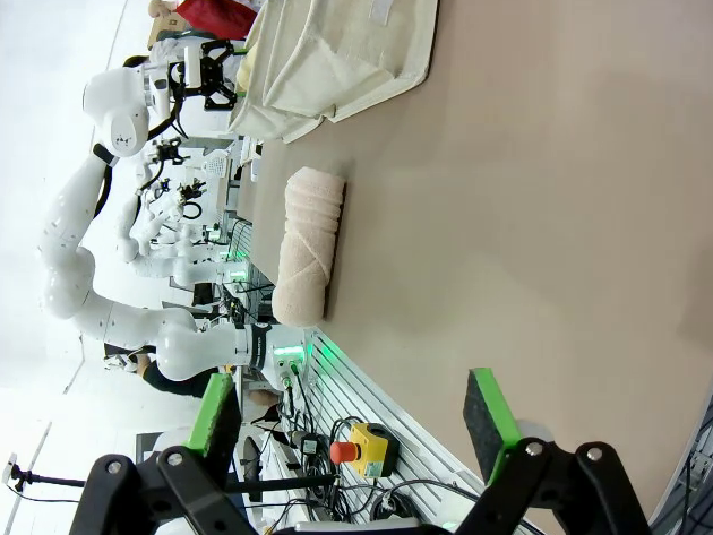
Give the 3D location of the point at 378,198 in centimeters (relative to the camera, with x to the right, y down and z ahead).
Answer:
(2.5, -7.9, 46.3)

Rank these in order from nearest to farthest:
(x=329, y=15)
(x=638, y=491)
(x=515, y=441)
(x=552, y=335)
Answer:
(x=515, y=441) < (x=638, y=491) < (x=552, y=335) < (x=329, y=15)

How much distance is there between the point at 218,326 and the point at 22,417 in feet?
14.287

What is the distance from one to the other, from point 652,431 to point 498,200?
0.190 m

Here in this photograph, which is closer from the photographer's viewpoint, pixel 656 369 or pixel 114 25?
pixel 656 369

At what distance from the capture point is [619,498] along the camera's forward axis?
7.1 centimetres

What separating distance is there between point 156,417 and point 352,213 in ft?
16.537

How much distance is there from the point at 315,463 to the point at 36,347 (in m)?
5.280

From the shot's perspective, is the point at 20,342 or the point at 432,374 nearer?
the point at 432,374

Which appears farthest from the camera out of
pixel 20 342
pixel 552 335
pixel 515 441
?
pixel 20 342

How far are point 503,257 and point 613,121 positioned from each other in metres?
0.123

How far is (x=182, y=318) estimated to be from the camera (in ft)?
3.201

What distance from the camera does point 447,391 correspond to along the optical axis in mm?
322

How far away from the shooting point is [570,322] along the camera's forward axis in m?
0.221

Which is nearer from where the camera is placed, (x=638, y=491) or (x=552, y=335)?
(x=638, y=491)

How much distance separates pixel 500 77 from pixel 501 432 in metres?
0.278

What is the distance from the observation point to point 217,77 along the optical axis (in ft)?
2.276

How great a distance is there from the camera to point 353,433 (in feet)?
2.212

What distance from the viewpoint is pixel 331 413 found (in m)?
0.911

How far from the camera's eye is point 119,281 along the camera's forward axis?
15.492ft

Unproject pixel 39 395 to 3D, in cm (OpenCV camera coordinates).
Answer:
(-400.4, 158.4, 388.0)

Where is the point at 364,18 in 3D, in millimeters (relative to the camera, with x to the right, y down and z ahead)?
(8, -239, 344)

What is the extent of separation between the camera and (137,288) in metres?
4.842
